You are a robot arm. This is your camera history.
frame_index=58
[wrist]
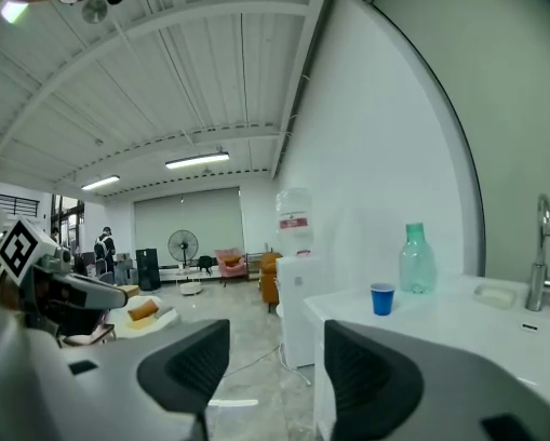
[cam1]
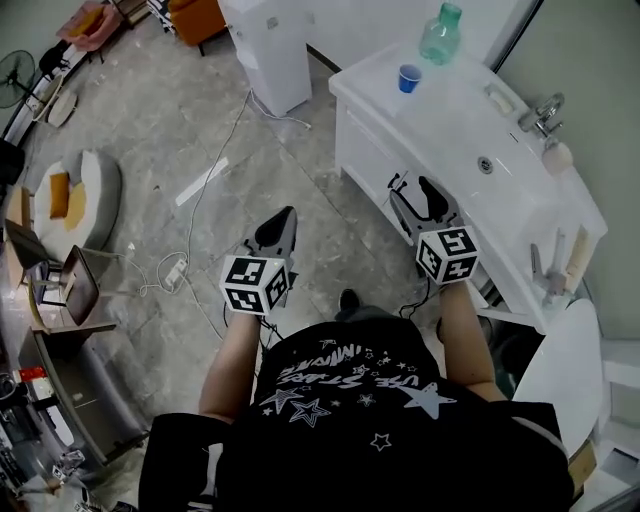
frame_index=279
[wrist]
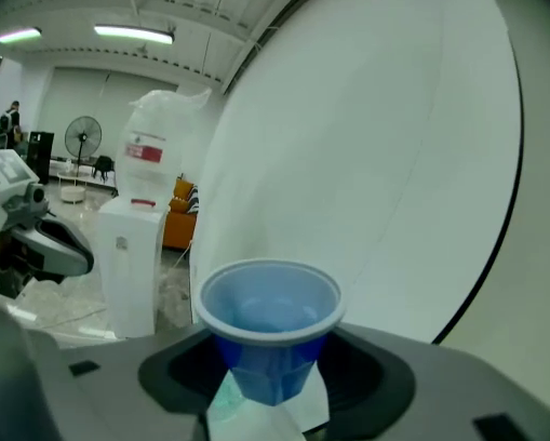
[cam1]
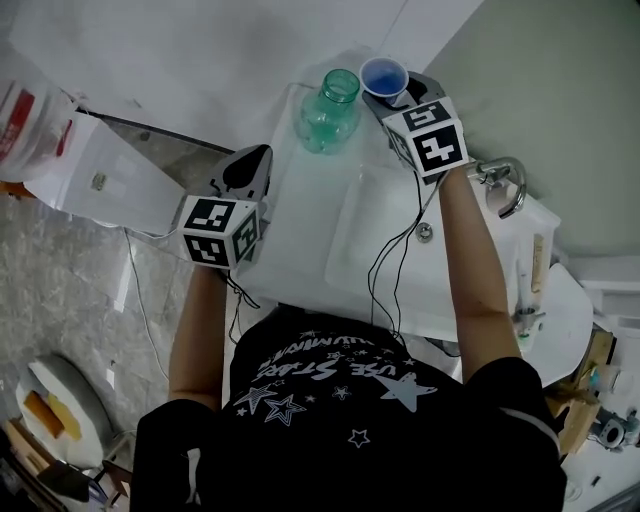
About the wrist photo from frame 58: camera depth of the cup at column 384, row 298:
0.3 meters
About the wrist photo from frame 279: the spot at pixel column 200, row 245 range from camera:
1.1 meters
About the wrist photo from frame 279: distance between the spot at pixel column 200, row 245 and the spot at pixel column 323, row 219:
1.1 meters
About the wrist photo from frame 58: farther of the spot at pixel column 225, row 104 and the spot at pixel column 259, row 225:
The spot at pixel column 259, row 225
